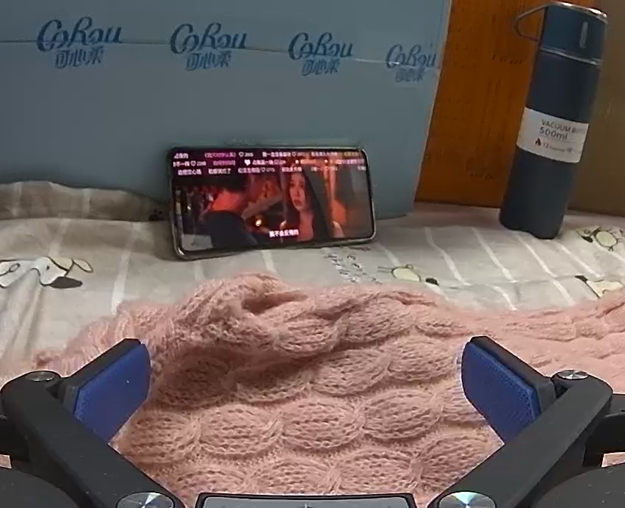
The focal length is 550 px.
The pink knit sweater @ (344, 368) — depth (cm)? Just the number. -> 18.5
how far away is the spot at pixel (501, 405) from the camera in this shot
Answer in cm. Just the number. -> 11.5
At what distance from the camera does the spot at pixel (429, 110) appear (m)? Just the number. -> 0.455
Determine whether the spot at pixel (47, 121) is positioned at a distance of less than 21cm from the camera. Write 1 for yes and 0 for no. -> 0
